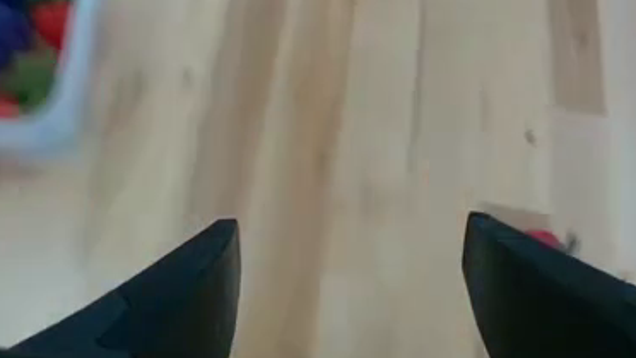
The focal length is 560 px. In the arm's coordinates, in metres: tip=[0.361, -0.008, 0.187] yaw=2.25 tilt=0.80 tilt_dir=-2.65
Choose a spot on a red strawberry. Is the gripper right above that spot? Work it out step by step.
Red strawberry: at (50, 12)
Spot straight below the gripper: (249, 337)
Error right in the image ≈ -0.115 m
Error up in the image ≈ 0.156 m
Image right, in the arm's axes = (cos(yaw), sin(yaw)) = (cos(2.25), sin(2.25)) = (-0.628, 0.778)
Image up, in the arm's axes = (-sin(yaw), cos(yaw)) = (-0.778, -0.628)
Move = error right × image right + error up × image up = -0.115 × (-0.628, 0.778) + 0.156 × (-0.778, -0.628) = (-0.049, -0.187) m
Goal = tip + move = (0.361, -0.008) + (-0.049, -0.187) = (0.312, -0.195) m
Length of the move = √((-0.049)² + (-0.187)²) = 0.193 m
Lined up (within 0.02 m)? 0.193 ≥ 0.02, so no
